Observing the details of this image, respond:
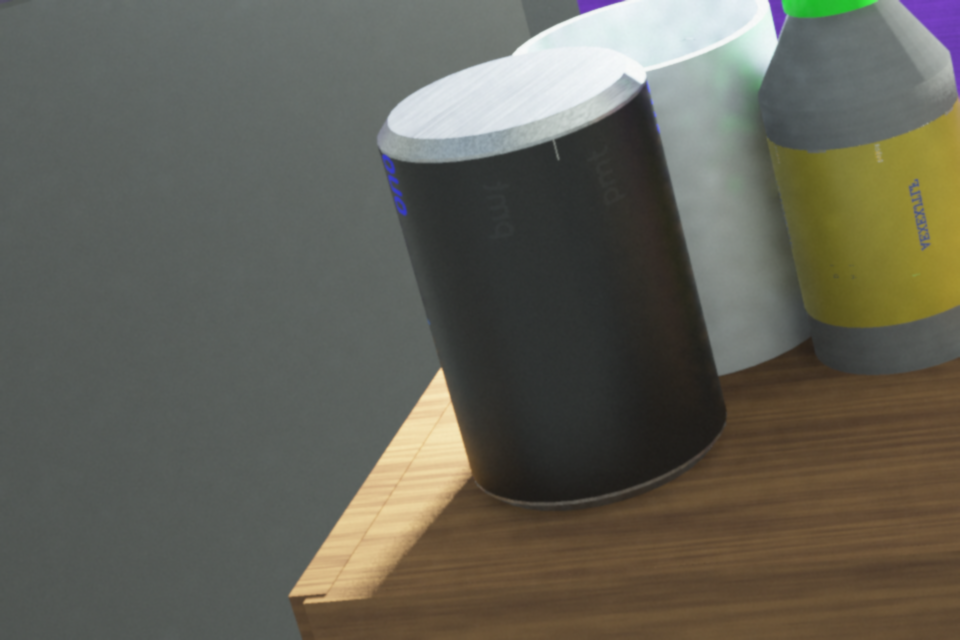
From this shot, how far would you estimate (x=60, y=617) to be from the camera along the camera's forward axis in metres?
2.267

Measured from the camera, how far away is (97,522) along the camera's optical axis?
2.242 metres

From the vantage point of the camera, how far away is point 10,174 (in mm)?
2122

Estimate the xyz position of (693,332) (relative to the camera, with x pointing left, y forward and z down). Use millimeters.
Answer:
(-58, 663, 3)

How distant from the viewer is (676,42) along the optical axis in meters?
0.761

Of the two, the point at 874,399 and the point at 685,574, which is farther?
the point at 874,399

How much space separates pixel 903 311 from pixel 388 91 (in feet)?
4.901

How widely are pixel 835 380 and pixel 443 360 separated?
115 millimetres

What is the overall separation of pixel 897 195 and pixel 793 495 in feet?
0.301

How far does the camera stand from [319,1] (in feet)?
6.942

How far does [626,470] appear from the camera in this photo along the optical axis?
2.153 ft

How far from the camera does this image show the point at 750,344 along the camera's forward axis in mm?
721

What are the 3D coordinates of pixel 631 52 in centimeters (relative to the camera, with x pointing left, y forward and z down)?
(-4.7, 76.4, -8.3)

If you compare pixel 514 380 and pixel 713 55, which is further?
pixel 713 55

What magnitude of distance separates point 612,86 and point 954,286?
12.2 cm

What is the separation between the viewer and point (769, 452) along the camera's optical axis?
0.668m

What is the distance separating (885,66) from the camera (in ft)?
2.180

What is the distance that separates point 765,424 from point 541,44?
143 mm

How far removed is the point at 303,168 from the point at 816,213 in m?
1.505

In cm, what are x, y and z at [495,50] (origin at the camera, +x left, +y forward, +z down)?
(-1.4, 215.6, -23.7)
